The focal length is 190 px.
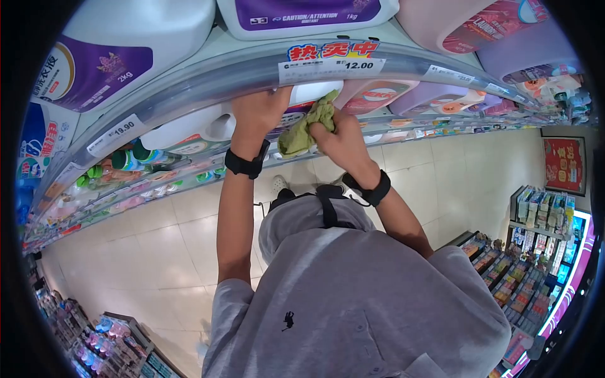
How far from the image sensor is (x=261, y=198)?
1429 millimetres

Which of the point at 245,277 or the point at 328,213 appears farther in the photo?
the point at 328,213

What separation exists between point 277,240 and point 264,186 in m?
1.04

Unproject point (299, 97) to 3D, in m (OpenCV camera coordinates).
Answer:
(-0.019, -0.147, 0.274)

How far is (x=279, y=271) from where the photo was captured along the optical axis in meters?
0.30

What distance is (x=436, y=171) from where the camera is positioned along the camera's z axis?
169.4 centimetres

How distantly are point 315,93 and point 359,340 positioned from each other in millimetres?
354

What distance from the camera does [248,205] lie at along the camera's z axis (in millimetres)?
313

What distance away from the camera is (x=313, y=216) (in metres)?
0.46

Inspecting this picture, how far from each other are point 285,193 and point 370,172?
105.4cm

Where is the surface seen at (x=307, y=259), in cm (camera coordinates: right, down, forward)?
(-0.7, 11.2, 30.7)

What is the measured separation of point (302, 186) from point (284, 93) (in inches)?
49.68

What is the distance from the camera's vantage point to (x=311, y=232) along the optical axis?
1.221 feet

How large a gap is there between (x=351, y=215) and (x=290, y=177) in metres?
0.99

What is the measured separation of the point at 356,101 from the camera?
1.245 ft

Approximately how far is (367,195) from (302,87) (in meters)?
0.20

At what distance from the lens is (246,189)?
0.30 meters

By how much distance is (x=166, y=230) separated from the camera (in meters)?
1.27

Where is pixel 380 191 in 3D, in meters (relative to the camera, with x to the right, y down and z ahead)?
(0.115, -0.001, 0.311)
